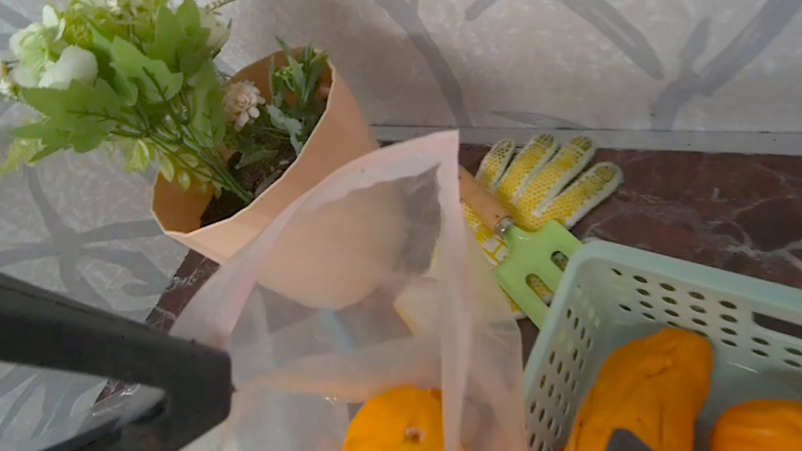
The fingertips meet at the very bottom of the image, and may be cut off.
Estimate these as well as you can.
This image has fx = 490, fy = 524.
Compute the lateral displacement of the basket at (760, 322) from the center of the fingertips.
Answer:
Right by 21.8 cm
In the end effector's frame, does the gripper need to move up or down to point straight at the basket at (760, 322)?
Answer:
Down
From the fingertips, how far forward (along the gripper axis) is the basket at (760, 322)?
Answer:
Roughly 15.1 cm
